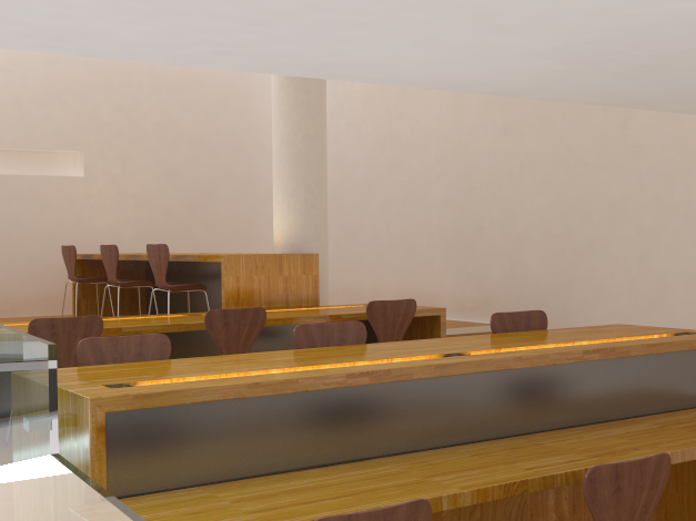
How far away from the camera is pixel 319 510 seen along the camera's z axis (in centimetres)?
279

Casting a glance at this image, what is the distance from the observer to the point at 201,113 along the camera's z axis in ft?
34.6

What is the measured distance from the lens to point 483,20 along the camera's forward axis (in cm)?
84

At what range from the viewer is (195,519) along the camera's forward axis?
2.71 metres

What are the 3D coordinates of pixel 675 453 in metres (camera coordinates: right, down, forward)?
(1.18, 0.70, 3.56)

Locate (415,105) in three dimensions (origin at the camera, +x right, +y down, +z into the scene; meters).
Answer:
(0.61, -1.41, 8.97)

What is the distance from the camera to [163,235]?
10316 millimetres

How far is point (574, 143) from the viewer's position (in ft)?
24.3

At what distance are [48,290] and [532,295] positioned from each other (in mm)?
4772

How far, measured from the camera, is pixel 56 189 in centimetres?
966

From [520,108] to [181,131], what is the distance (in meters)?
4.04

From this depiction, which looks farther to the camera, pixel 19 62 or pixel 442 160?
pixel 19 62

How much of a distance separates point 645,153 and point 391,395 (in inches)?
159

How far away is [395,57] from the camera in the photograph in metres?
0.99

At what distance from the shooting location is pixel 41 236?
31.5 feet

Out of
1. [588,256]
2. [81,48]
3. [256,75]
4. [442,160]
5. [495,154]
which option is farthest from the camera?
[256,75]

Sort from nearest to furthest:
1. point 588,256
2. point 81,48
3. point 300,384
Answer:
point 81,48 < point 300,384 < point 588,256

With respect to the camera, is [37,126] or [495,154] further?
[37,126]

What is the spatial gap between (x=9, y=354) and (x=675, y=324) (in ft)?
15.6

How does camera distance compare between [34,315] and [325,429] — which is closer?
[325,429]

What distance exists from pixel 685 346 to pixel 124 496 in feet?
8.65

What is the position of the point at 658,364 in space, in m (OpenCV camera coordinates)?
(1.36, 0.45, 4.33)

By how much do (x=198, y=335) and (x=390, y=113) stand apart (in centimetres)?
366
